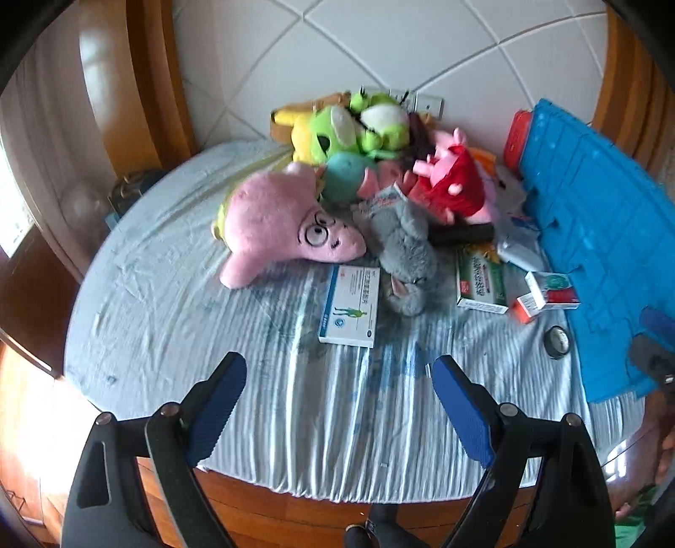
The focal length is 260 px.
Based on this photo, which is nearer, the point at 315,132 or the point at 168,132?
the point at 315,132

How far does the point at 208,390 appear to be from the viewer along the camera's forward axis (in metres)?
0.08

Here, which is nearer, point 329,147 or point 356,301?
point 356,301

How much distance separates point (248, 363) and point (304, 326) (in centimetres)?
9.1

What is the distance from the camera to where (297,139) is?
21.46 inches

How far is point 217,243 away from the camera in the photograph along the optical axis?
17.75 inches

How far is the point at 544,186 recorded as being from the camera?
37.0cm

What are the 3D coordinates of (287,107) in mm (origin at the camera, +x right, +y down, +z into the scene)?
(-147, -522, 620)

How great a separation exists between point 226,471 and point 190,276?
31.8 centimetres

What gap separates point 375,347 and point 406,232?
17.1 cm

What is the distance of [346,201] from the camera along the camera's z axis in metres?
0.45

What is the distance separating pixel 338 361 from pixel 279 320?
0.332ft

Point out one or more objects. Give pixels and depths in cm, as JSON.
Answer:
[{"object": "counter", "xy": [169, 295], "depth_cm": 37.9}, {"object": "medicine boxes", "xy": [350, 306], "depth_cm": 34.7}]

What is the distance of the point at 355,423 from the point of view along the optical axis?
271 mm

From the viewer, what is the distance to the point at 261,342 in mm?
333

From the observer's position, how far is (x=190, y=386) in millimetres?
291

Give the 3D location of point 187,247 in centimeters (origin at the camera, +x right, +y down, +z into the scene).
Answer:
(-29.6, -7.6, 44.8)

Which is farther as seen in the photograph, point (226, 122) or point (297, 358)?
point (226, 122)
